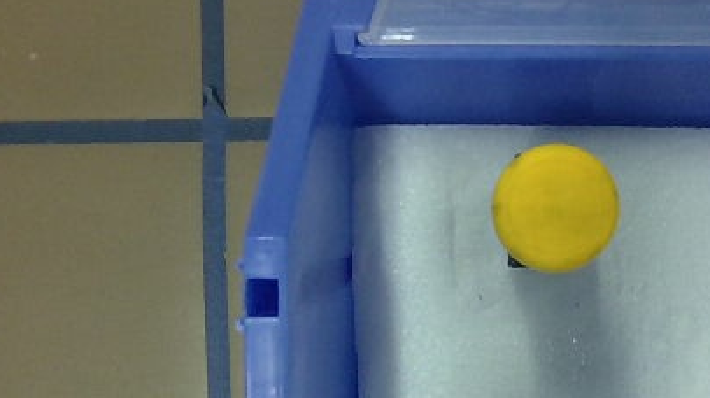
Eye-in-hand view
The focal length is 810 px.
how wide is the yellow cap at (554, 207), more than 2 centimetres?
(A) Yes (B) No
A
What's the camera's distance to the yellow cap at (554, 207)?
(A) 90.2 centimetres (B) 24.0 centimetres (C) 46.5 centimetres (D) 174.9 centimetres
B
